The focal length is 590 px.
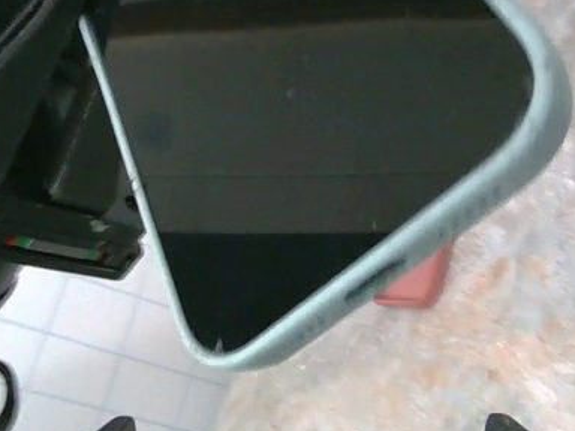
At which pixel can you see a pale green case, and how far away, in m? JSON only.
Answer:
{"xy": [473, 196], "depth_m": 0.074}

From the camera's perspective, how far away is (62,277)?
67.5 centimetres

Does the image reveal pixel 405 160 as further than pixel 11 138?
No

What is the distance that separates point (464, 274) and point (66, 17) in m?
0.286

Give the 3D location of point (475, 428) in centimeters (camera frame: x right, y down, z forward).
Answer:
(10.0, 11.3, 30.5)

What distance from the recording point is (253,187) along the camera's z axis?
0.322 feet

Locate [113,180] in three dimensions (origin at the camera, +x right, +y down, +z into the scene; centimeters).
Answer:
(-5.1, -1.0, 17.3)

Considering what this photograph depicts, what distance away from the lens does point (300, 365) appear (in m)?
0.522

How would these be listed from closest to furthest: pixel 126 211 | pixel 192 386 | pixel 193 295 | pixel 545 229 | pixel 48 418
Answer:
pixel 193 295 → pixel 126 211 → pixel 545 229 → pixel 48 418 → pixel 192 386

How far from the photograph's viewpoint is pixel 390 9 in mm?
86

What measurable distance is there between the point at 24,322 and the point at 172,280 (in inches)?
24.34

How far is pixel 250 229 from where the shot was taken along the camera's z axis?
0.097 meters

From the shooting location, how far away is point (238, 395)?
0.628m

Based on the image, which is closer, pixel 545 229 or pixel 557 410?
pixel 557 410

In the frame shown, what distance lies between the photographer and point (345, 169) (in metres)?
0.086

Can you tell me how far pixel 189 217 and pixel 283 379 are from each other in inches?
18.15

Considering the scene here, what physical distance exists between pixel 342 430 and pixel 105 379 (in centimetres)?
35.9

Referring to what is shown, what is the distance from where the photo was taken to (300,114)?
9.5 cm
